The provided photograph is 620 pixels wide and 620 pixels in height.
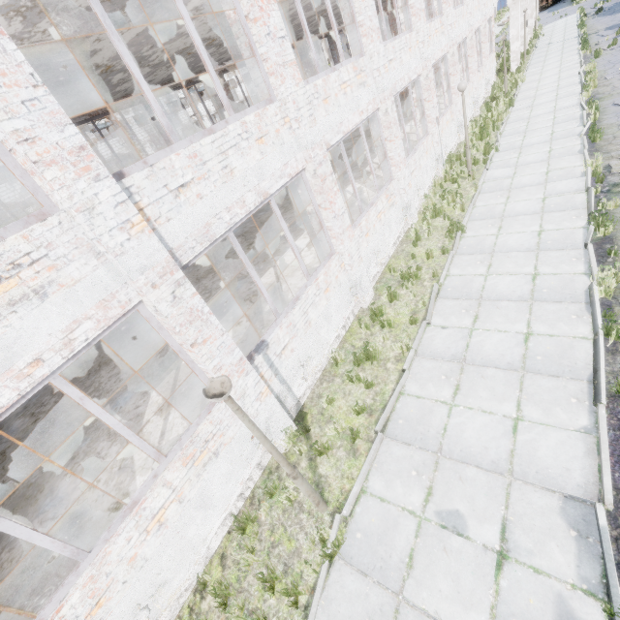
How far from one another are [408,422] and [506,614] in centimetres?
266

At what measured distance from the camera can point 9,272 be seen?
3137 millimetres

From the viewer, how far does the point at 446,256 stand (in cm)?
930

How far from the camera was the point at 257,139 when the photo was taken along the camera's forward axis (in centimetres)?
560

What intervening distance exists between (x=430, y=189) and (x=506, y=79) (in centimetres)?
1235

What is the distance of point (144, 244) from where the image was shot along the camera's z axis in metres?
3.97

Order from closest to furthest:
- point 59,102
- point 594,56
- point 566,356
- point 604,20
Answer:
point 566,356, point 59,102, point 594,56, point 604,20

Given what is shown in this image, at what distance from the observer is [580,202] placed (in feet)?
28.8

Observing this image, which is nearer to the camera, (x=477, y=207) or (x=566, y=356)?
(x=566, y=356)

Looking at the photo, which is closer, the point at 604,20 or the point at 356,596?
the point at 356,596

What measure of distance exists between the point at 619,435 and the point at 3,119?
27.2ft

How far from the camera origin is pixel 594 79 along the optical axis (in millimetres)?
15820

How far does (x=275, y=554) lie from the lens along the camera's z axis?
496 centimetres

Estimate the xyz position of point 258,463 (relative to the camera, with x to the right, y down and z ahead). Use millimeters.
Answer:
(-1013, 3001, 6059)

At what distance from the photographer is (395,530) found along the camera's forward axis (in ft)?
15.1

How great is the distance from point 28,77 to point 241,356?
4.16 m

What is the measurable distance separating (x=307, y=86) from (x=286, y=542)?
8.68 m

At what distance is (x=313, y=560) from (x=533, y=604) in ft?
8.80

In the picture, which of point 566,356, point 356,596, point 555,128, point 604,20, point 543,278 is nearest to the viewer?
point 356,596

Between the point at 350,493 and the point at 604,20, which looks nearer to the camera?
the point at 350,493

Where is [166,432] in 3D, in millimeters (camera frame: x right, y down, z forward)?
(-2929, 2495, 6312)

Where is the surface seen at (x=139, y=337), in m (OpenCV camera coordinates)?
(-5.65, 0.92, 10.30)

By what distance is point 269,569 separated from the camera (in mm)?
4633
